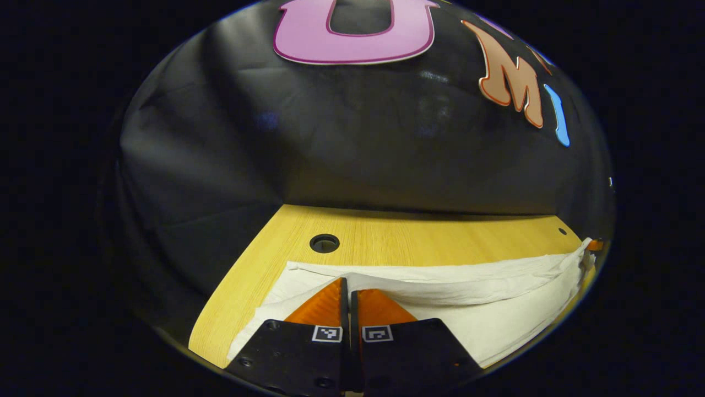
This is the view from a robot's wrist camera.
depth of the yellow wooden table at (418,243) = 37.5 cm
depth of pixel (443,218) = 46.4 cm
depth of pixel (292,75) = 22.0 cm
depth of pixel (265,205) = 48.5 cm
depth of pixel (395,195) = 42.2 cm
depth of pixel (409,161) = 34.5 cm
